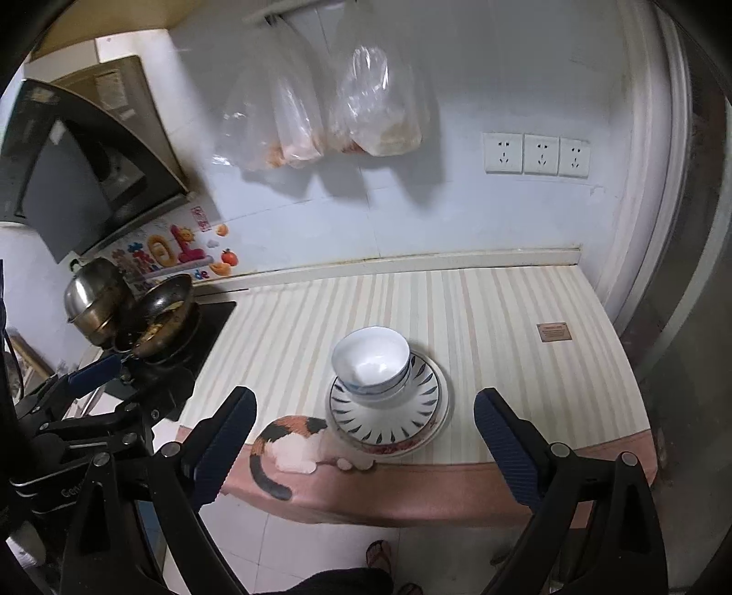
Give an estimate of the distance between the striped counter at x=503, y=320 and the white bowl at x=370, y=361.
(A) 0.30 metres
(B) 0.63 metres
(A) 0.30 metres
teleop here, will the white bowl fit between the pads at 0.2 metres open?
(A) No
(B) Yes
(B) Yes
